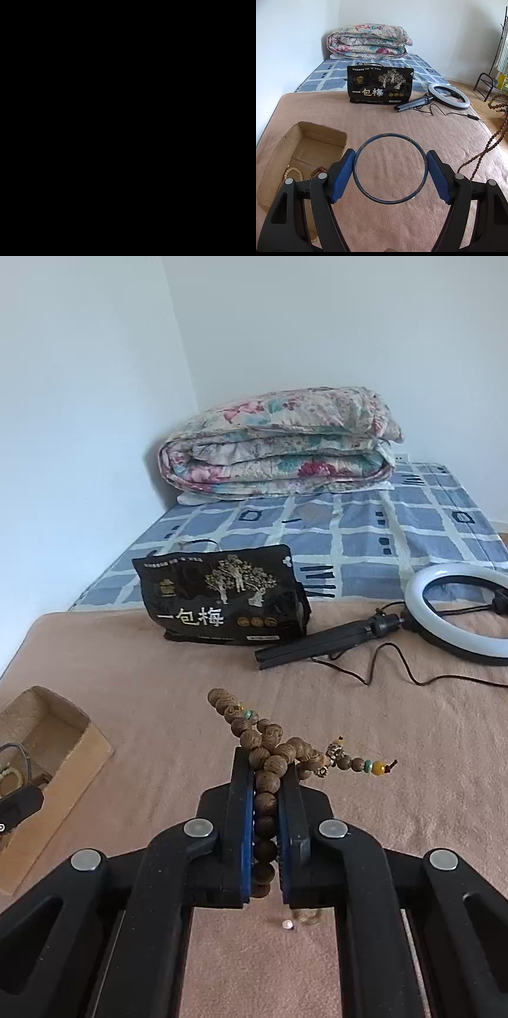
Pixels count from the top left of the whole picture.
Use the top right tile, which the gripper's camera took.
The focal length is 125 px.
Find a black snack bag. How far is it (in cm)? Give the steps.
Location: (380, 86)
Endpoints: (346, 83), (412, 86)
Apparent span = √((412 - 346)² + (86 - 83)²) = 66 px
Physical span ≈ 24.0 cm
Distance = focal length · physical span / apparent span = 125 · 24.0 / 66 = 45.5 cm
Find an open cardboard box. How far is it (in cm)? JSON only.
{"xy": [323, 131], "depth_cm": 29.0}
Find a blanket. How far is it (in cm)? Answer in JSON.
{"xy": [410, 123], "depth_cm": 43.1}
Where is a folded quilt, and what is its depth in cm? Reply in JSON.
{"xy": [367, 42], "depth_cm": 90.0}
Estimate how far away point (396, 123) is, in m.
0.421
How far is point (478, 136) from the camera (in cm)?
41.8
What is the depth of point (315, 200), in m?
0.048
